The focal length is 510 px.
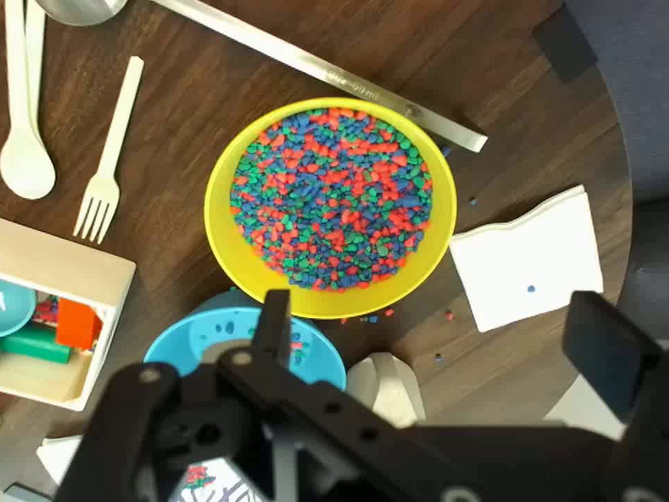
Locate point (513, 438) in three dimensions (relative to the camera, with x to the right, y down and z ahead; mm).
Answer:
(32, 34, 92)

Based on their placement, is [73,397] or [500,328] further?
[500,328]

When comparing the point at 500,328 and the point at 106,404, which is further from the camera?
the point at 500,328

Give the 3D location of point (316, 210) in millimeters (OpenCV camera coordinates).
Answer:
(-14, -31, 394)

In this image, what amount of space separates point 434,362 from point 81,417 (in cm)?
38.5

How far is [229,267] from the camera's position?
376mm

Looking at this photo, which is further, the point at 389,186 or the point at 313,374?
the point at 313,374

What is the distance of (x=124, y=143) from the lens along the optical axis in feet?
1.26

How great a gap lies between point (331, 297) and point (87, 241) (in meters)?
0.21

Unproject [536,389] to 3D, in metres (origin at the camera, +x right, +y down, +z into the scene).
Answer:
(0.224, 0.153, 0.568)

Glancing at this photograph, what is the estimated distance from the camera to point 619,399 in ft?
0.43

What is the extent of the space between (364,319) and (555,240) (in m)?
0.19

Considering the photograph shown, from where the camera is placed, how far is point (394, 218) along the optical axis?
0.39 metres

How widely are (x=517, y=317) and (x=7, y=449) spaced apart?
57.5 centimetres

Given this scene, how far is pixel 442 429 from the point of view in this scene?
0.10 meters

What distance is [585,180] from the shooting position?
0.42 meters

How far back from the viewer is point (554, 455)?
8.8 cm

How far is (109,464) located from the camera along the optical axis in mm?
83

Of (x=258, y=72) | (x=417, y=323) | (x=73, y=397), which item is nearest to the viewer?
(x=258, y=72)

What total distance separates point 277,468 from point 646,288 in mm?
1223

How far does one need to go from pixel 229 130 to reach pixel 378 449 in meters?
0.34

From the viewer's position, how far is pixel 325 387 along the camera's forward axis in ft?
0.32

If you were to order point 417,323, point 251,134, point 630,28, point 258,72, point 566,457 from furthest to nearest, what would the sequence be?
point 630,28 > point 417,323 > point 258,72 > point 251,134 > point 566,457
